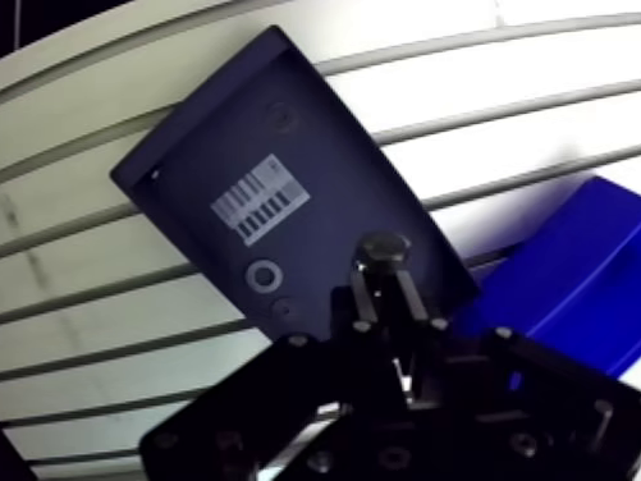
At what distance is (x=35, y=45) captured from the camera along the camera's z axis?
0.822 feet

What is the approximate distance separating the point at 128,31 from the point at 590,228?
31.3 centimetres

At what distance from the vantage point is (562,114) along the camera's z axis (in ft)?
0.988

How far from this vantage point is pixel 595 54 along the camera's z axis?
0.287m

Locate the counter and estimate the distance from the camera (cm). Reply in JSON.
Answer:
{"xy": [72, 256], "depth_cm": 30.2}

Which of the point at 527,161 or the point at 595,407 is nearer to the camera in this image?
the point at 595,407

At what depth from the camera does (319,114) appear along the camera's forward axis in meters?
0.281

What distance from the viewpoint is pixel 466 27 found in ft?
0.904

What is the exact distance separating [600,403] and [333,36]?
240 mm

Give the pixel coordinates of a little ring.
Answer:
(262, 275)

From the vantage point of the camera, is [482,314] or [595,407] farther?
[482,314]

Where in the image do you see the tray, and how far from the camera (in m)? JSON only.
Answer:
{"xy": [315, 140], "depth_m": 0.286}

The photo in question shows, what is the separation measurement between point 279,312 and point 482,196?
0.158 meters

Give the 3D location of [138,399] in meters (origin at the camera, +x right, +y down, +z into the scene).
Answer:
(-0.142, 0.126, 0.354)

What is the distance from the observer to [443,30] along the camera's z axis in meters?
0.275

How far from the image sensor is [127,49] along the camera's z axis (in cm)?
27.0

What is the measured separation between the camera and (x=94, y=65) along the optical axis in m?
0.260

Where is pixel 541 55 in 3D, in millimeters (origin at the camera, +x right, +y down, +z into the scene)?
(148, -122, 285)

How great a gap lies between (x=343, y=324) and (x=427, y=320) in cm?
2.5

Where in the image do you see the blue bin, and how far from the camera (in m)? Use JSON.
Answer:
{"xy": [596, 269], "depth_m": 0.259}

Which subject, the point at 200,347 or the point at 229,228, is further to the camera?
the point at 200,347
